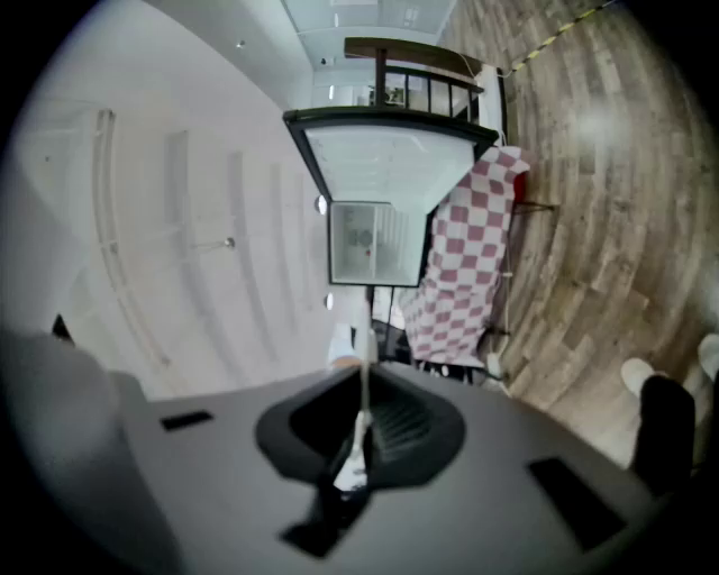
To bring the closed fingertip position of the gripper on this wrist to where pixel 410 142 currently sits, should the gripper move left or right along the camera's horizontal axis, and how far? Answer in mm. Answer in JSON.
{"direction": "right", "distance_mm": 111}

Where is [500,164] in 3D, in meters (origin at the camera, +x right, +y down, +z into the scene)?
(0.547, -0.476, 0.480)

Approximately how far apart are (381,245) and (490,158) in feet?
2.185

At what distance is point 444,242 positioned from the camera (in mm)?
626

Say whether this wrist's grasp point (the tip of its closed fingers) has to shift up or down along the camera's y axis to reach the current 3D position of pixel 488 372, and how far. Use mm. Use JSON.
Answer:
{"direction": "down", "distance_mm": 632}

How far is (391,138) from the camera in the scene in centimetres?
30.0

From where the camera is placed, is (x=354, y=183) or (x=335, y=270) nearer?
(x=354, y=183)

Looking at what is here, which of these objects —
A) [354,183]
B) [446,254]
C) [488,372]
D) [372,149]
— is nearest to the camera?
[372,149]

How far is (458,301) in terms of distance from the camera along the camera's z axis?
2.421 ft

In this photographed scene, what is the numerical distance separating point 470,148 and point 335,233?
600 millimetres

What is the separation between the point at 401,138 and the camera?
11.65 inches

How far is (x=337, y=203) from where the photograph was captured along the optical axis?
0.698 m

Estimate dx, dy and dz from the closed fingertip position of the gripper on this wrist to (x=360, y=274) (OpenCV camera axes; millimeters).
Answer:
(-10, -101, 772)

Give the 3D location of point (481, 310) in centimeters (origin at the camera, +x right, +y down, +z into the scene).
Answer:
(60.4, 13.8, 76.1)

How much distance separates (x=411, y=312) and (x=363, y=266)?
0.408 meters

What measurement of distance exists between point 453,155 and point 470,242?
408mm

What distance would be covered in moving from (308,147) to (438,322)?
2.835 ft

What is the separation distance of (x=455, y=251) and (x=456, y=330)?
44.1 centimetres

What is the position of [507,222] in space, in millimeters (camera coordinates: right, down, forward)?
(625, -265, 583)

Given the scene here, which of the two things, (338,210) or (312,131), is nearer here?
(312,131)

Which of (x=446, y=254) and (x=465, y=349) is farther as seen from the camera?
(x=465, y=349)

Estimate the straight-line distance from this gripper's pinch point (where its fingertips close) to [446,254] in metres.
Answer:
0.664

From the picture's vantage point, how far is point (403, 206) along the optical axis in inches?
23.31

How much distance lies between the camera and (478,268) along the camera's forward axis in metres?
0.671

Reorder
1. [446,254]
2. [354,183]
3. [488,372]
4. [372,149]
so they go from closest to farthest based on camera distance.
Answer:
[372,149], [354,183], [446,254], [488,372]

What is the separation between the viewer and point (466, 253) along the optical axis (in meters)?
0.643

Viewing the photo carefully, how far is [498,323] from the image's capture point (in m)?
1.076
